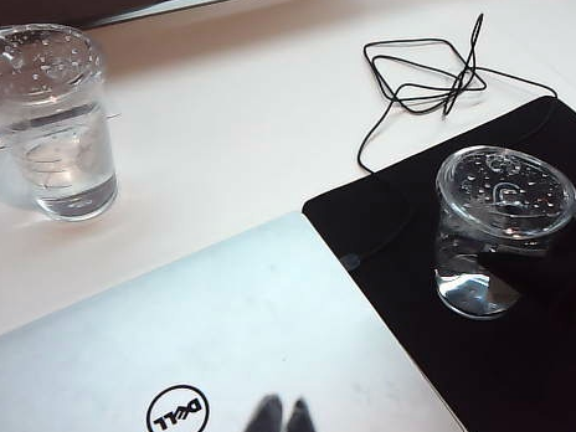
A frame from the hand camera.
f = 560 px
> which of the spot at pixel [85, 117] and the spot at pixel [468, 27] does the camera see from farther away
The farther one is the spot at pixel [468, 27].
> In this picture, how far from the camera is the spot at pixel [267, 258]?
About 47.5 centimeters.
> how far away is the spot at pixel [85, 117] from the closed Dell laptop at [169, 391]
That's roughly 20.7 centimeters.
